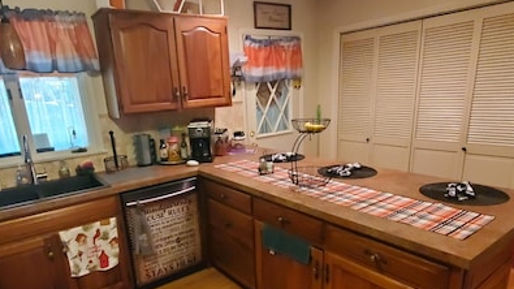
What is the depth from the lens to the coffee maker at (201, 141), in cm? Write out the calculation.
Opposite edges: (200, 118), (201, 163)
Real span parallel to the image plane ≈ 35.9 cm
Apparent span = √((201 − 200)² + (163 − 118)²) = 45 px
Focal length ≈ 320 px
Distance from the camera = focal length × real span / apparent span = 320 × 35.9 / 45 = 255.3 cm
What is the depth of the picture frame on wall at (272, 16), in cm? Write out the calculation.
Opposite edges: (253, 16), (291, 16)
Real span parallel to the image plane ≈ 38.5 cm
Apparent span = 291 − 253 = 38 px
Distance from the camera = focal length × real span / apparent span = 320 × 38.5 / 38 = 324.2 cm
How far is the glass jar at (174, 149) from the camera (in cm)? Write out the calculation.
Opposite edges: (173, 136), (174, 163)
Real span parallel to the image plane ≈ 22.3 cm
Apparent span = √((174 − 173)² + (163 − 136)²) = 27 px
Distance from the camera = focal length × real span / apparent span = 320 × 22.3 / 27 = 264.3 cm
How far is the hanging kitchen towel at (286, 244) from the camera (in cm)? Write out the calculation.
Opposite edges: (261, 235), (311, 256)
Real span parallel to the image plane ≈ 29.3 cm
Apparent span = √((311 − 261)² + (256 − 235)²) = 54 px
Distance from the camera = focal length × real span / apparent span = 320 × 29.3 / 54 = 173.6 cm
